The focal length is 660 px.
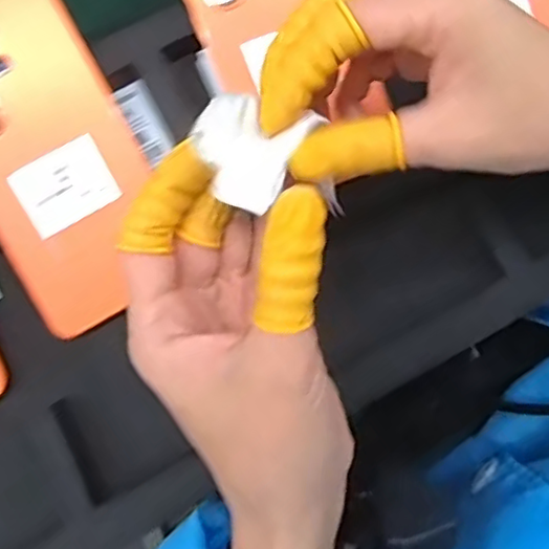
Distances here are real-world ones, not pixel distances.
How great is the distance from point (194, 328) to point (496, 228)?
16.6cm

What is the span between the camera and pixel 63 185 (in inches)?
12.95

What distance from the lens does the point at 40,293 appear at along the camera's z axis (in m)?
0.336

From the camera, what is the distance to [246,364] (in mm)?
223

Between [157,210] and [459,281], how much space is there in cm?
16.3

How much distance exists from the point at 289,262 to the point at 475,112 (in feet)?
0.264

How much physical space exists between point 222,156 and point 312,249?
0.148 ft

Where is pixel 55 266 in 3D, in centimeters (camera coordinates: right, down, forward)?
(-10.6, -0.7, 33.3)

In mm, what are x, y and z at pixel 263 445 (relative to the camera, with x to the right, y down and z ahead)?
(-3, 53, 229)

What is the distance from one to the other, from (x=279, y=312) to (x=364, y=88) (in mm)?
107

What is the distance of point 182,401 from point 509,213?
185 mm

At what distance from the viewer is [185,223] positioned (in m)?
0.245

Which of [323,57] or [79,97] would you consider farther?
[79,97]

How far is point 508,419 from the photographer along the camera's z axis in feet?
1.187

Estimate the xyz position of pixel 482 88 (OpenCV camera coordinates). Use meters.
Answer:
(0.069, -0.062, 0.207)

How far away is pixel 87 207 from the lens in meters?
0.331

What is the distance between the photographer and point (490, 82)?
0.673 ft

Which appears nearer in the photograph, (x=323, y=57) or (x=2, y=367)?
(x=323, y=57)

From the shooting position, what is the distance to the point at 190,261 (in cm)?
25.2

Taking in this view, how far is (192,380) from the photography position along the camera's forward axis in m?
0.231
